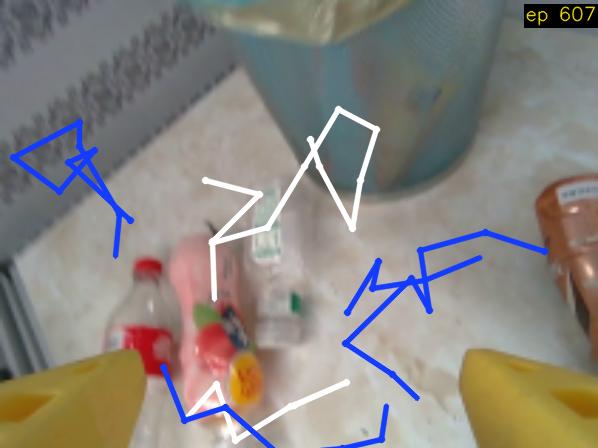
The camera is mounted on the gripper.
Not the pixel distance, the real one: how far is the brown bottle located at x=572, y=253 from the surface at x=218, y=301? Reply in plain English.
I get 0.287 m.
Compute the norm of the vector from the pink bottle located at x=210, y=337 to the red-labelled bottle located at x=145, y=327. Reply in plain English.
My estimate is 0.081 m.
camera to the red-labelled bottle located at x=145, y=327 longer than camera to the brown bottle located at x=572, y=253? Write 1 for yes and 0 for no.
1
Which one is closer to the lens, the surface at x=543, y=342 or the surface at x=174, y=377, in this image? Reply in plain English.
That would be the surface at x=543, y=342.
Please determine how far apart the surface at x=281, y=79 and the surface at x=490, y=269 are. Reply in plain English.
I'd say 0.245 m.
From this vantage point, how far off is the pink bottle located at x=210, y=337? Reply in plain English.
Depth: 0.304 m.
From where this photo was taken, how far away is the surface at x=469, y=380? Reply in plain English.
I'd say 0.089 m.
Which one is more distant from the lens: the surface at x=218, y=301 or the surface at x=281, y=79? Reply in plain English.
The surface at x=218, y=301 is deeper.
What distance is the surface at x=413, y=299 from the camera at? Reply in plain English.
About 0.336 m from the camera.
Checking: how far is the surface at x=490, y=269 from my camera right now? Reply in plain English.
Maybe 0.329 m.
